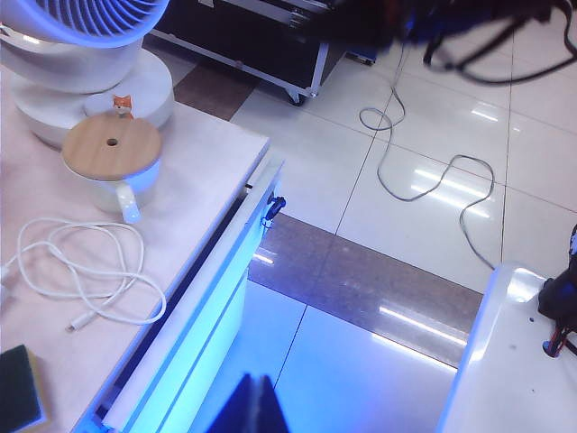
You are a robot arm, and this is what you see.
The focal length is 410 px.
Must the end effector translate rightward to align with the sponge at (22, 414)? Answer: No.
From where this photo was taken, how far away is the sponge at (22, 414)? Round it. Answer: 13 in.
